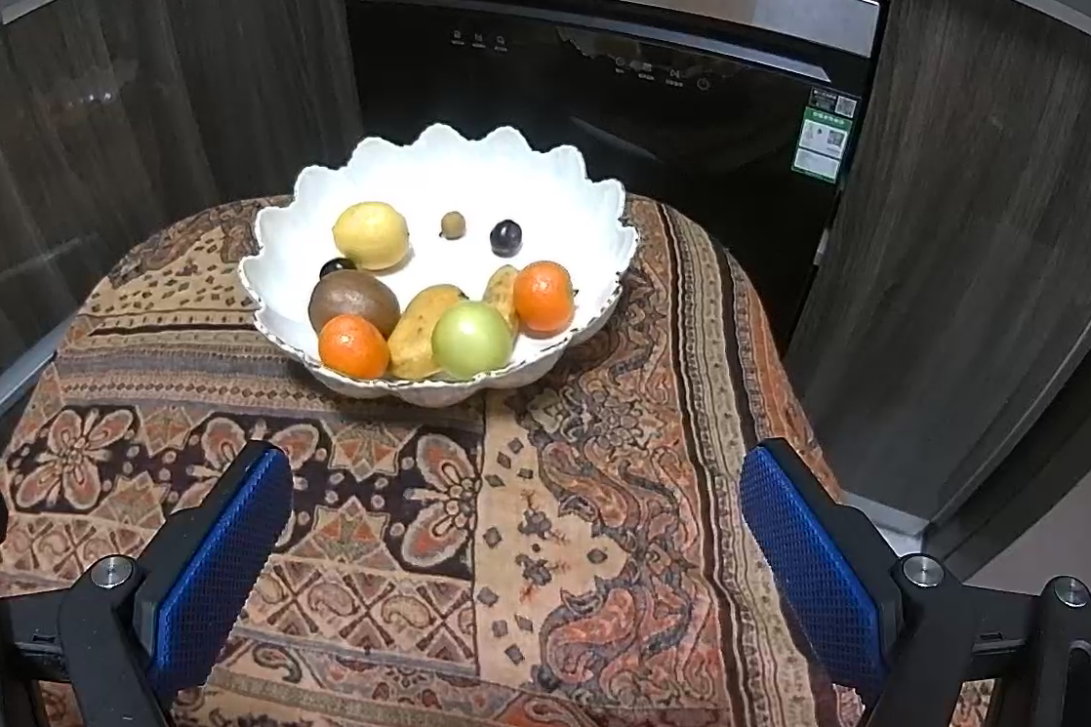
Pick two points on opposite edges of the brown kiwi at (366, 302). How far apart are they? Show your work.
Actual size ≈ 6.1 cm
Edge pixels: (310, 299), (399, 304)
Size in the image = √((399 - 310)² + (304 - 299)²) = 89 px
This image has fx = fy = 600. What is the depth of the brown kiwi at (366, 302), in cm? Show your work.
Depth = focal length · actual size / size in the image = 600 · 6.1 / 89 = 41.1 cm
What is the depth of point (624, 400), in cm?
38.5
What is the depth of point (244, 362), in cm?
41.8
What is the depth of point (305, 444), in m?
0.364
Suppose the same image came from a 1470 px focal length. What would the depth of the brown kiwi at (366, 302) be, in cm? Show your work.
Depth = focal length · actual size / size in the image = 1470 · 6.1 / 89 = 100.8 cm
